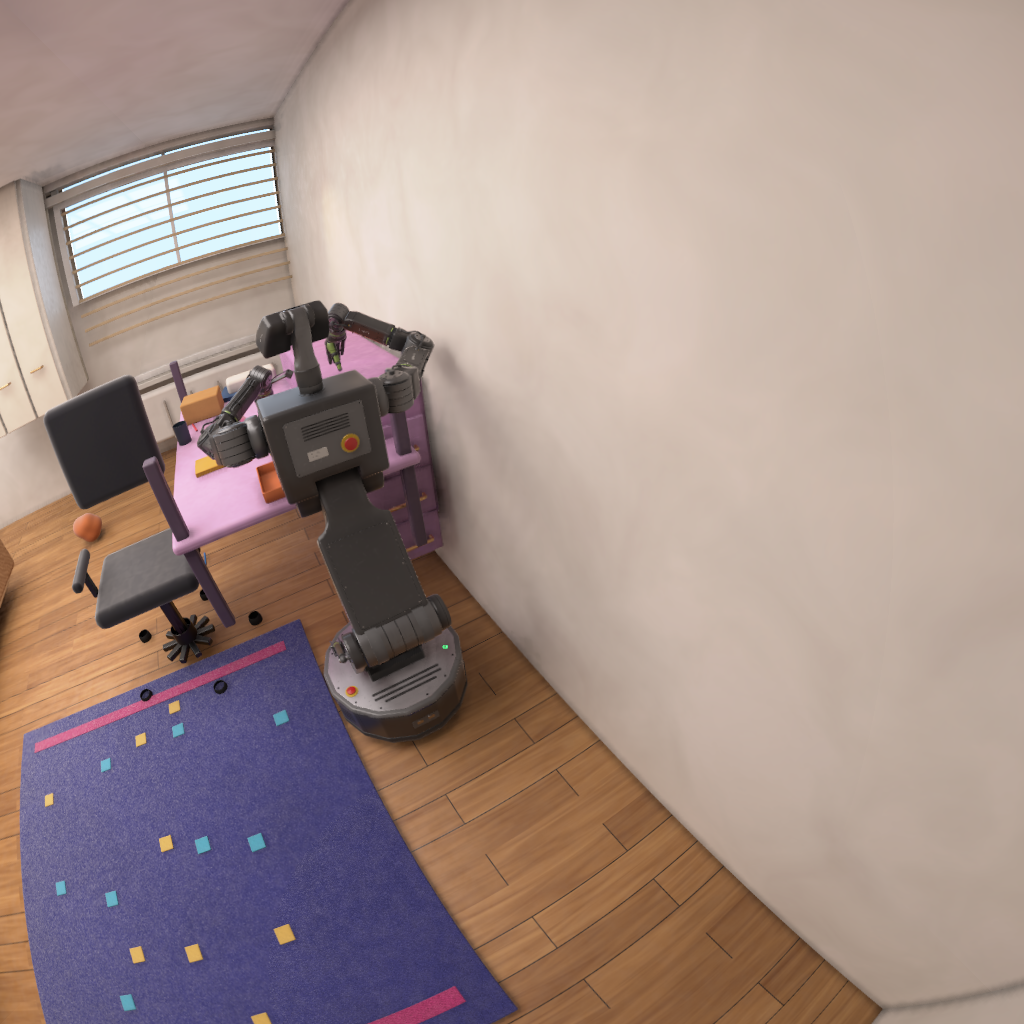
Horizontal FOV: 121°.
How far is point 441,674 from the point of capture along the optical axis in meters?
1.589

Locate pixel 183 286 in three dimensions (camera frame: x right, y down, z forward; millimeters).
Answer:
(-2802, -1924, 3171)

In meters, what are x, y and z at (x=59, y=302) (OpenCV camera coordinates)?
(-3.471, -1.607, 2.316)

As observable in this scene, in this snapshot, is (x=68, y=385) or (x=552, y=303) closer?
(x=552, y=303)

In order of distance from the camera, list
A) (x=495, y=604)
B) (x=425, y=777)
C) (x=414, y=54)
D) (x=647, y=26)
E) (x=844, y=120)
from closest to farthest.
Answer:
(x=844, y=120), (x=647, y=26), (x=414, y=54), (x=425, y=777), (x=495, y=604)

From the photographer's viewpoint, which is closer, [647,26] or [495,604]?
[647,26]

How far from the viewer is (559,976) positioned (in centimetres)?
93.3

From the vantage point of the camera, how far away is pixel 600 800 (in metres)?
1.414

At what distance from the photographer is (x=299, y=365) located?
1022mm

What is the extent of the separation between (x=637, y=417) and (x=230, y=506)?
4.483ft

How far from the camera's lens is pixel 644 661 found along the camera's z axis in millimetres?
1199

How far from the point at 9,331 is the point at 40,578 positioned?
1.793m

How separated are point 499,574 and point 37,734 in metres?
2.485

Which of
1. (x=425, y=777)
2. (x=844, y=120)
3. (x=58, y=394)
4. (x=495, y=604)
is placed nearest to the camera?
(x=844, y=120)

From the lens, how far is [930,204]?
1.070 ft

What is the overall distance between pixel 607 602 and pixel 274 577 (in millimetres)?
1880

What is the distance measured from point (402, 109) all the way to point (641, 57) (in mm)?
1025

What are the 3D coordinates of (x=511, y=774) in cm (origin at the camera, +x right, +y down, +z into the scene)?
(-0.2, 90.9, 151.5)

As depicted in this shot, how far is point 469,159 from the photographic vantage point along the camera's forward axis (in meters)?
1.018

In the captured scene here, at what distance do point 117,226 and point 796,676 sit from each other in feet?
16.033

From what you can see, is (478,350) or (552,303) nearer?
(552,303)

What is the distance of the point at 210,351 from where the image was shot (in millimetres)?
3483

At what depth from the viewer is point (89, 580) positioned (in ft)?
4.845
